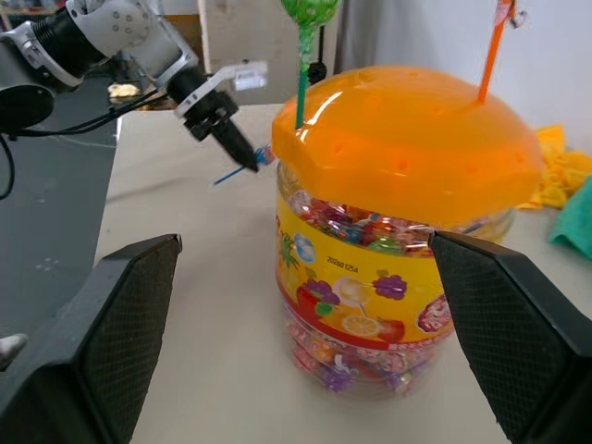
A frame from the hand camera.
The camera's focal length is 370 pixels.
> ok so the spot at (425, 351) and the spot at (511, 306), which one is further away from the camera in this shot
the spot at (425, 351)
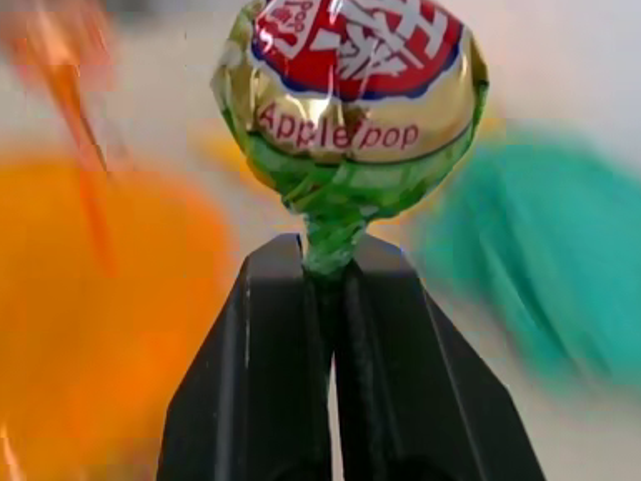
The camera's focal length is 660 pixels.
> ok so the spot at (467, 140) and the spot at (548, 330), which one is further away from the camera in this shot
the spot at (548, 330)
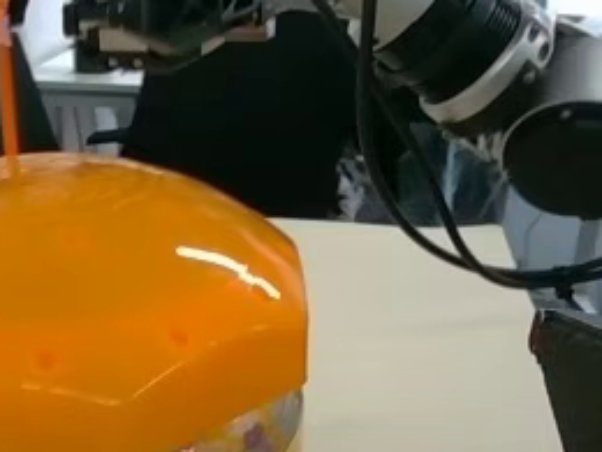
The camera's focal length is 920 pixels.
> ok so the spot at (202, 362) and the spot at (464, 35), which one is further away from the camera in this shot
the spot at (464, 35)
